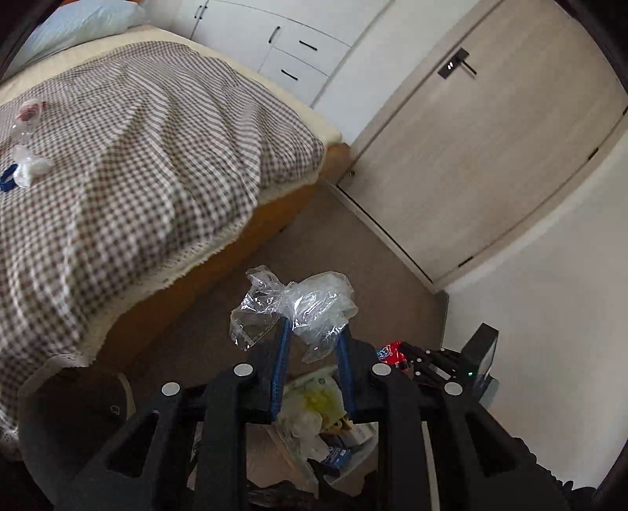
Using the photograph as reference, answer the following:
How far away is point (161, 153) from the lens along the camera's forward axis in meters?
0.266

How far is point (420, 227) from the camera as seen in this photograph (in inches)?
45.14

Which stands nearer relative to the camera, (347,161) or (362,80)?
(362,80)

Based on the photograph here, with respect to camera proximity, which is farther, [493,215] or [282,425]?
[493,215]

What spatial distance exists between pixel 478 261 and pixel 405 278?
420 millimetres

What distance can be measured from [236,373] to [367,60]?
4.022 ft

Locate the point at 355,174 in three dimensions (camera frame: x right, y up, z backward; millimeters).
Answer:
(229, 460, -1168)

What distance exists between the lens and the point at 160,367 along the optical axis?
0.493 metres

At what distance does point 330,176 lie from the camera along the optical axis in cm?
124.3

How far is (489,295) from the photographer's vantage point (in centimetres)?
91.2

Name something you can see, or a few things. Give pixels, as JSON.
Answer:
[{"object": "crumpled clear plastic wrapper", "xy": [298, 307]}]

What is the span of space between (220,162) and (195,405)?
1.120 feet

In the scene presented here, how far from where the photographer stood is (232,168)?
1.092 feet

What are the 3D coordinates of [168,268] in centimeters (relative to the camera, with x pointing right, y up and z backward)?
(-18.2, -0.6, -27.4)

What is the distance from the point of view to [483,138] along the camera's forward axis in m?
0.737

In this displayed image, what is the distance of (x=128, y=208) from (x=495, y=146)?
122.0cm

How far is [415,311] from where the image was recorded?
111.4 centimetres

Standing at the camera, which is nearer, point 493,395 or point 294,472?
point 493,395
